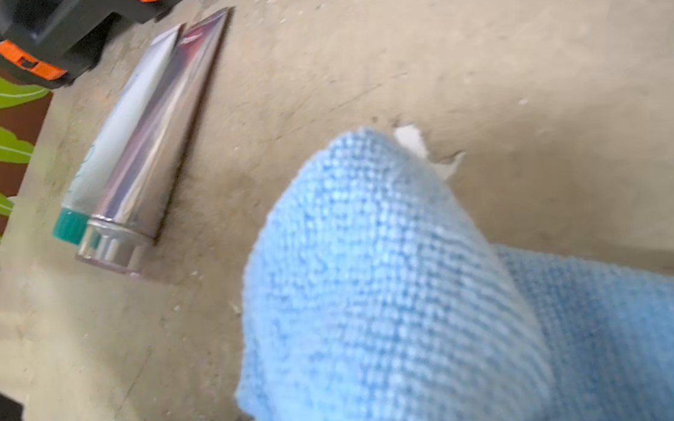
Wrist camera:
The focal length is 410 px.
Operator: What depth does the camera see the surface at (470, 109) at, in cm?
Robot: 13.1 cm
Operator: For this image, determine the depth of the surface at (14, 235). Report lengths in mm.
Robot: 495 mm
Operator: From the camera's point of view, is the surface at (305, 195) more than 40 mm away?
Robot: yes
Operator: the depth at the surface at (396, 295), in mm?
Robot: 61 mm
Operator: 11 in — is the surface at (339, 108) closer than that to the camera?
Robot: yes
